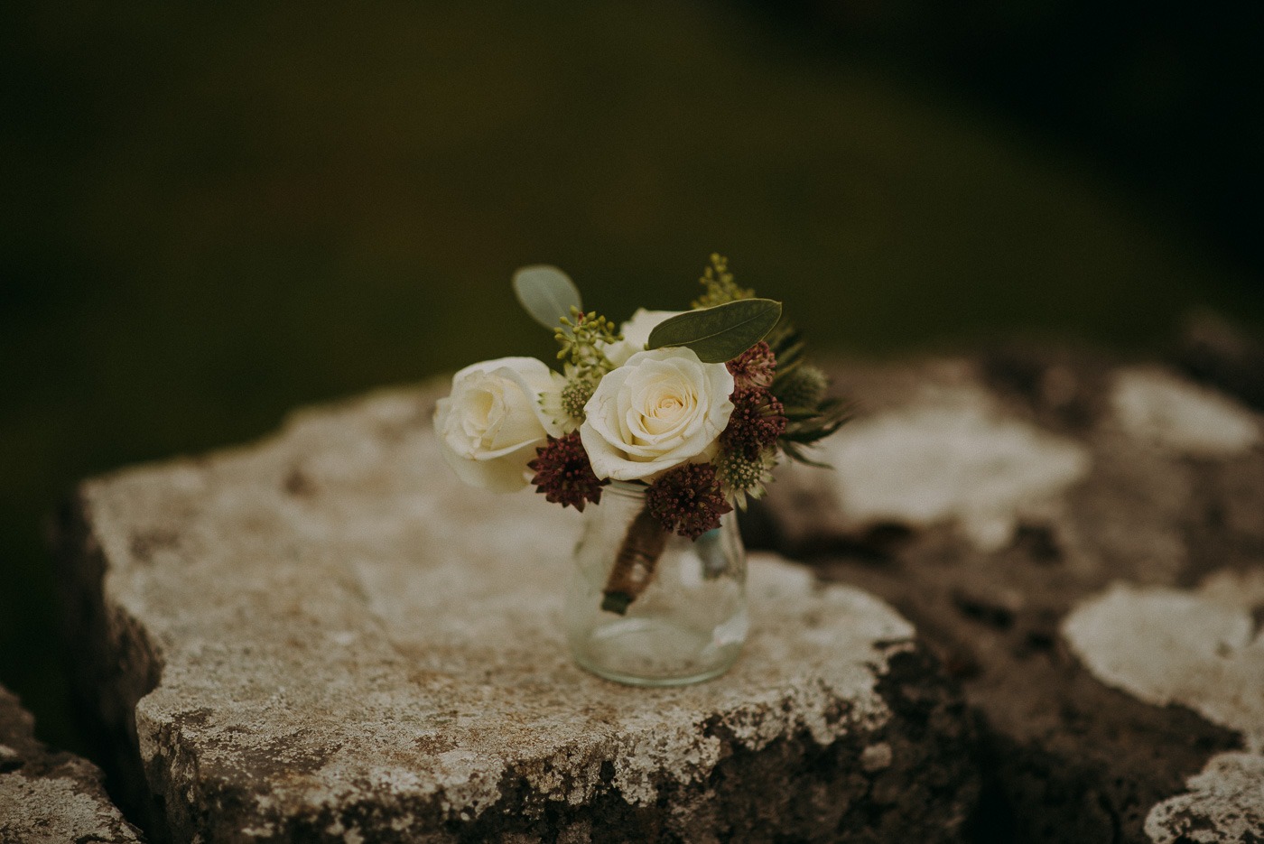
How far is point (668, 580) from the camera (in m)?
0.787
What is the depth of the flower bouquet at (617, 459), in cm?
73.9
